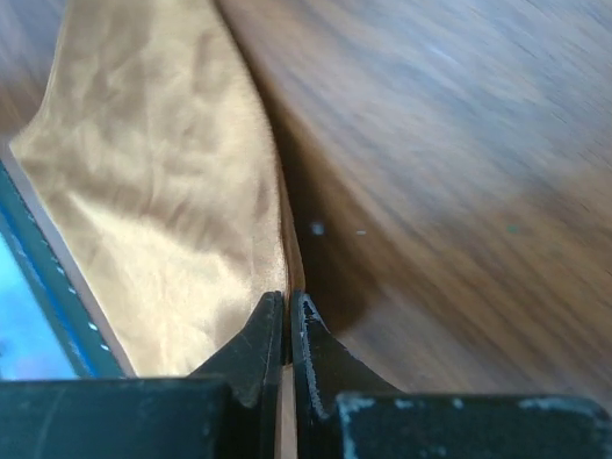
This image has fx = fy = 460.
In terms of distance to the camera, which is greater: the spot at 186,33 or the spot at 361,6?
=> the spot at 186,33
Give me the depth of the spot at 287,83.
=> 6.8 in
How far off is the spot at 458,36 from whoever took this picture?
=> 5.0 in
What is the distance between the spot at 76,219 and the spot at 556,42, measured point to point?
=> 12.9 in
